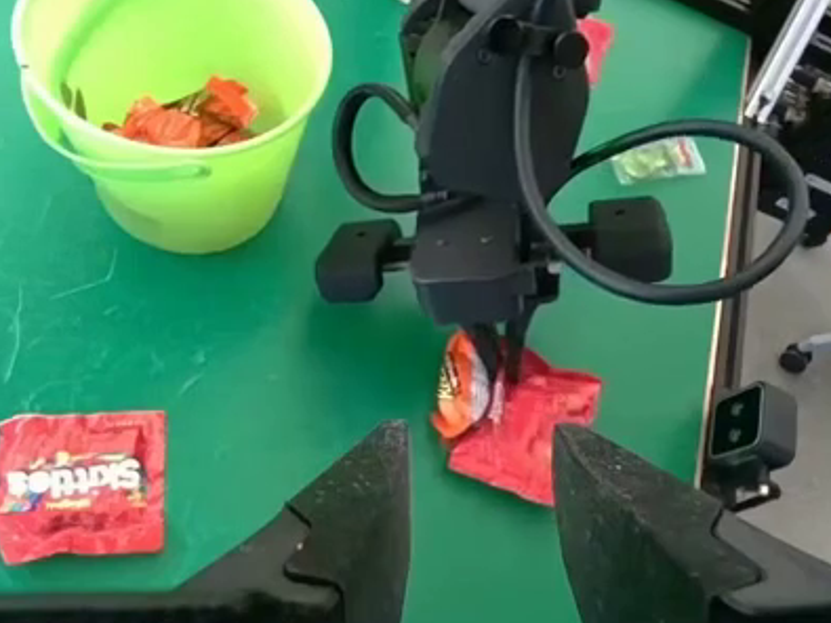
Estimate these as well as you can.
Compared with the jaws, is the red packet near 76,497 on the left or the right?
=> left
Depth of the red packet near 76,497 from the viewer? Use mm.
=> 326 millimeters
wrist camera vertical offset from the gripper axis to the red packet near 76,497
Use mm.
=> 131 millimeters down
